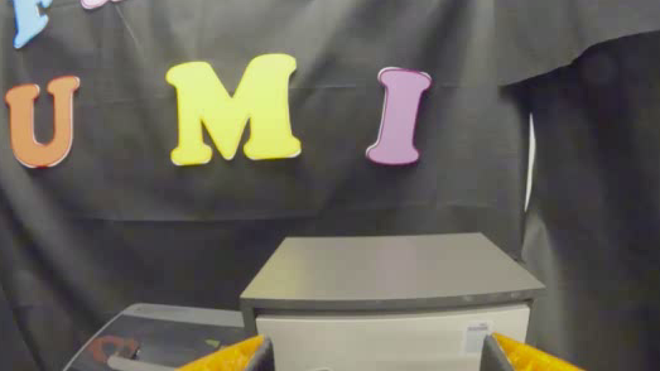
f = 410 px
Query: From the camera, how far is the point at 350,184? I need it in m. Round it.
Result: about 1.12 meters
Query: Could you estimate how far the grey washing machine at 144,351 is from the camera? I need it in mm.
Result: about 700 millimeters
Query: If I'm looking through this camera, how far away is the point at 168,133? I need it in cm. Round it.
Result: about 109 centimeters
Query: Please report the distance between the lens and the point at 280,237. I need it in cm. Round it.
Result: about 112 centimeters
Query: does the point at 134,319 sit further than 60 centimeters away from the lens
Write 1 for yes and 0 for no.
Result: 1
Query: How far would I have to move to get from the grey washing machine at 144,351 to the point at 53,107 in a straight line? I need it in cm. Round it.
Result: about 92 centimeters
